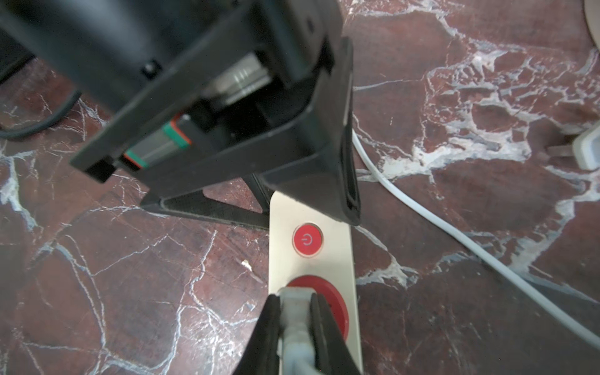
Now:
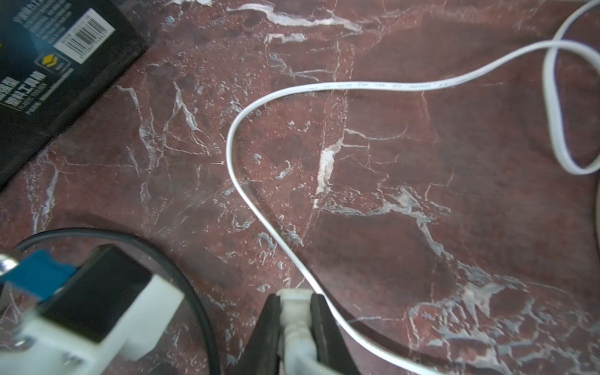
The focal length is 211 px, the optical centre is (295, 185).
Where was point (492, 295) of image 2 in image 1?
[496, 57]
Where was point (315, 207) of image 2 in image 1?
[351, 12]
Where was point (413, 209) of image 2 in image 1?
[434, 7]
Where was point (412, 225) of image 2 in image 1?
[432, 17]
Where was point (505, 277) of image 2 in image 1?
[508, 45]
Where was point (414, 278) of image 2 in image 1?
[432, 52]
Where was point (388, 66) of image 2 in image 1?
out of view
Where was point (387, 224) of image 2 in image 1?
[412, 18]
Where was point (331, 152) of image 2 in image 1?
out of view
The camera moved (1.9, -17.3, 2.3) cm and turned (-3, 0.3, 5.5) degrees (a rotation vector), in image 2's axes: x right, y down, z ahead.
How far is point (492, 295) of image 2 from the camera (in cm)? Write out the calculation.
In image 1: (496, 57)
Lens distortion: small, but non-square pixels can throw off triangulation
Depth ≈ 12.8 cm
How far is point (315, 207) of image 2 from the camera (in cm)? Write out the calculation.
In image 1: (351, 12)
Lens distortion: small, but non-square pixels can throw off triangulation
Depth ≈ 15.6 cm
